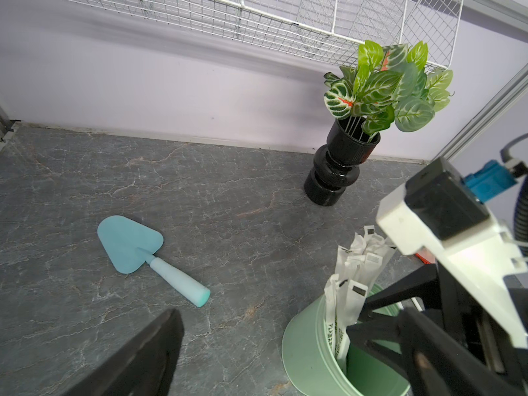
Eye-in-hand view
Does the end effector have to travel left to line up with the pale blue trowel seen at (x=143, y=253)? yes
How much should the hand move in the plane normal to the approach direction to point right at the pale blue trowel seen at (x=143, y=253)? You'd move 22.2 centimeters to the left and 14.6 centimeters down.
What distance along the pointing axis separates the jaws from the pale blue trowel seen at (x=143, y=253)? About 21.1 centimeters along the axis.
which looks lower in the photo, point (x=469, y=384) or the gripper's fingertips In the photo, point (x=469, y=384) appears lower than the gripper's fingertips.
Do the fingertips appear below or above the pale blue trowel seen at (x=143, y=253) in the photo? In the photo, the fingertips are below the pale blue trowel seen at (x=143, y=253).
